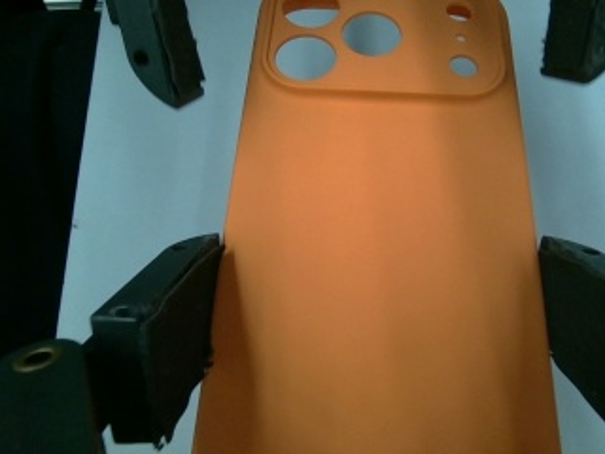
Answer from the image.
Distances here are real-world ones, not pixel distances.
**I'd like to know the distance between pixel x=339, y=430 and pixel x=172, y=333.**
34 mm

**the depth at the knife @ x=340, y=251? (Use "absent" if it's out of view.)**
absent

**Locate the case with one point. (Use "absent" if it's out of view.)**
x=380, y=235

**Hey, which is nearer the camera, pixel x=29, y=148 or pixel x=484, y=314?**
pixel x=484, y=314

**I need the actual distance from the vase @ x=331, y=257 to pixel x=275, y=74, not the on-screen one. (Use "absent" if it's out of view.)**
absent

